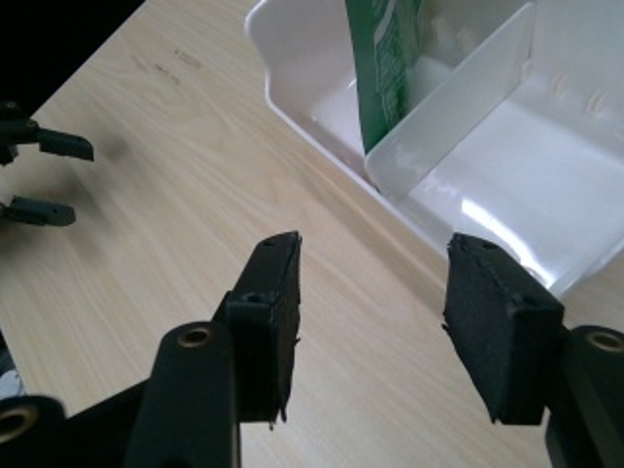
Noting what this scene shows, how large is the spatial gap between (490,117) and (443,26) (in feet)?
0.26

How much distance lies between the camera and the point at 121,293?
339 mm

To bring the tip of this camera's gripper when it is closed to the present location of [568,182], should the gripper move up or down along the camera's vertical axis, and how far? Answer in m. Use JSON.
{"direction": "up", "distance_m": 0.036}

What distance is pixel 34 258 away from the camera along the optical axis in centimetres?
39.9

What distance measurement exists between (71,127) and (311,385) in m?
0.39

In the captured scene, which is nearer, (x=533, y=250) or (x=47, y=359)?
(x=533, y=250)

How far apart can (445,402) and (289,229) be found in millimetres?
150

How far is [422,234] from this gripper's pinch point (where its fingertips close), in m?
0.10

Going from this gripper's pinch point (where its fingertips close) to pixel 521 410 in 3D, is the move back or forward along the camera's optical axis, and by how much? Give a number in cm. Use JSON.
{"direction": "back", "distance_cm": 4.0}

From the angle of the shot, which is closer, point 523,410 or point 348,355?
point 523,410

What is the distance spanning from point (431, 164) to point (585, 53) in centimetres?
10.1

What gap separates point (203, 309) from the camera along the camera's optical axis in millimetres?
302

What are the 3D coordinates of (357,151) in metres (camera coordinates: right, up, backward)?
(0.033, 0.059, -0.300)

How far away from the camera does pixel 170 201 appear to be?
35.8cm

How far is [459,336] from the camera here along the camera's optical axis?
9.2 centimetres

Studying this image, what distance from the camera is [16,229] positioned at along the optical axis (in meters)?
0.43

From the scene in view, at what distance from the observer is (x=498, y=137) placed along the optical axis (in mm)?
262

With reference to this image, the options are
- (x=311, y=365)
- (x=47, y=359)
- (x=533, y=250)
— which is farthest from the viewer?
(x=47, y=359)

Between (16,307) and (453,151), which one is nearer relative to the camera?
(453,151)

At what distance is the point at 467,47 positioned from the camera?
0.29m

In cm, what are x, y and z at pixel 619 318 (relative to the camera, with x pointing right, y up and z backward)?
(15.3, -4.2, -20.2)

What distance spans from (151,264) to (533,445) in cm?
28.3

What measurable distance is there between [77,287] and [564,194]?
36.9 cm

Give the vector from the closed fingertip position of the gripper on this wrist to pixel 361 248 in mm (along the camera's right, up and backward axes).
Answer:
(18, -3, -160)

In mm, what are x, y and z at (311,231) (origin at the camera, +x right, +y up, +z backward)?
(0, 2, -292)

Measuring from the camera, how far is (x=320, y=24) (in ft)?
0.94

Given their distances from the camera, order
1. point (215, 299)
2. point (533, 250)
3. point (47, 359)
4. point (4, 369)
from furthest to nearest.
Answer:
point (4, 369)
point (47, 359)
point (215, 299)
point (533, 250)
